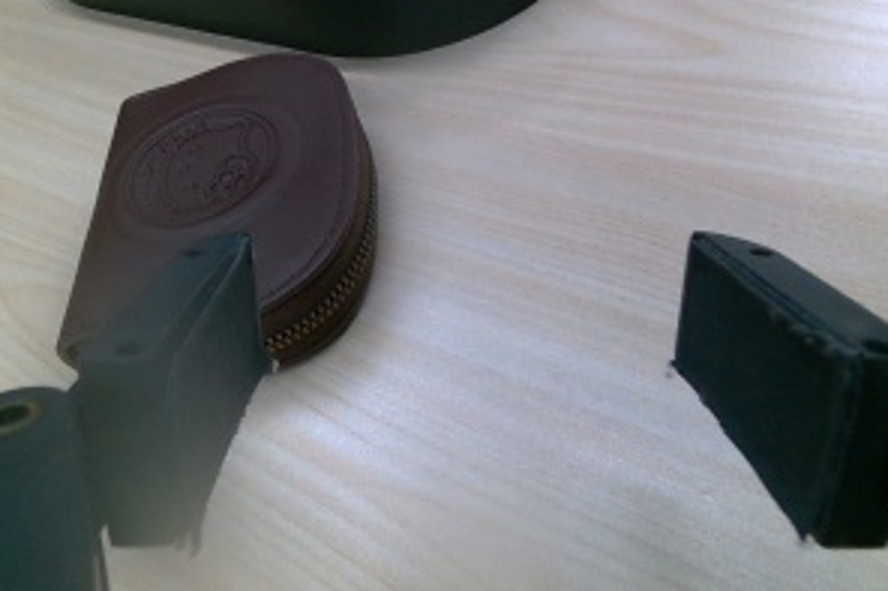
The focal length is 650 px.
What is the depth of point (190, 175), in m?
0.193
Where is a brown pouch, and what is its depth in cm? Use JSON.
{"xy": [238, 148], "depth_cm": 19.5}
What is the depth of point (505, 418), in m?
0.158
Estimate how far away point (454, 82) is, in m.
0.231
